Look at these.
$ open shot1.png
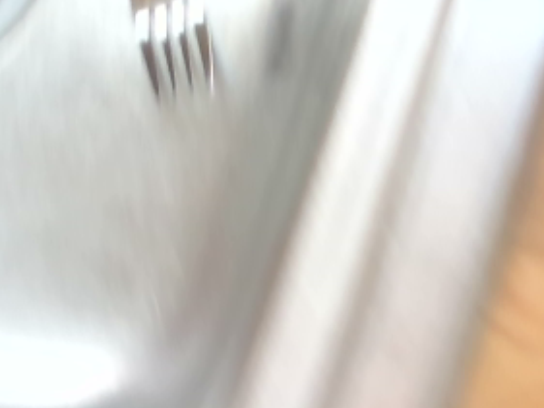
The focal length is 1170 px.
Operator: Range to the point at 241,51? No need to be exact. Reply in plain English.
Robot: From the viewpoint of this photo, the point at 241,51 is 44 centimeters away.
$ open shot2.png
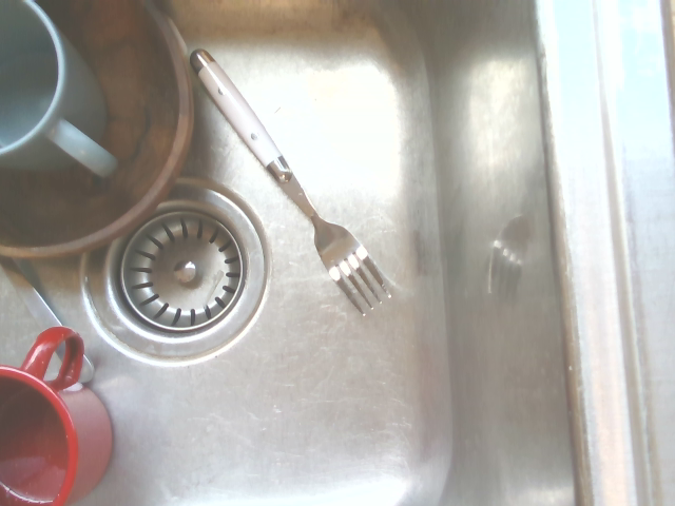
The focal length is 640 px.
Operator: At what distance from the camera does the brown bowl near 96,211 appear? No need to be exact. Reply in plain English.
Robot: In this image, the depth of the brown bowl near 96,211 is roughly 39 centimeters.
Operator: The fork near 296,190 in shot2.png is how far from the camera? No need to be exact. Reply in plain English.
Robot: The depth of the fork near 296,190 in shot2.png is 41 centimeters.
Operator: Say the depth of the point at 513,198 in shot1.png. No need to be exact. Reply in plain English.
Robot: The point at 513,198 in shot1.png has a depth from the camera of 24 centimeters.
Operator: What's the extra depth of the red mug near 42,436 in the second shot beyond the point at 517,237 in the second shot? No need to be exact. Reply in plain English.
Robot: Measured from the camera, the red mug near 42,436 in the second shot sits behind the point at 517,237 in the second shot by 11 centimeters.
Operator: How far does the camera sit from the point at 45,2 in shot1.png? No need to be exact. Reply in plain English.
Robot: The estimated depth of the point at 45,2 in shot1.png from the camera is 45 centimeters.
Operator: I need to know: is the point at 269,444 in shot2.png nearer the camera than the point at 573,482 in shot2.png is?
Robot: No
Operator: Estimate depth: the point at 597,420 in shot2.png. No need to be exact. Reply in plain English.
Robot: The point at 597,420 in shot2.png is at a depth of 21 centimeters.
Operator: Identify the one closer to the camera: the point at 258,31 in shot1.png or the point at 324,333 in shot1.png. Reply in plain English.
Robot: Checking the point at 258,31 in shot1.png against the point at 324,333 in shot1.png, the one with less depth is the point at 324,333 in shot1.png.
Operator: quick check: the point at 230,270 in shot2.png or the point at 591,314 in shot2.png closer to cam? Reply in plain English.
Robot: Comparing the point at 230,270 in shot2.png and the point at 591,314 in shot2.png, the smaller distance from the camera belongs to the point at 591,314 in shot2.png.
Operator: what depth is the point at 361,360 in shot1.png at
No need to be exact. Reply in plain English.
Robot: The range from the camera to the point at 361,360 in shot1.png is 24 centimeters.
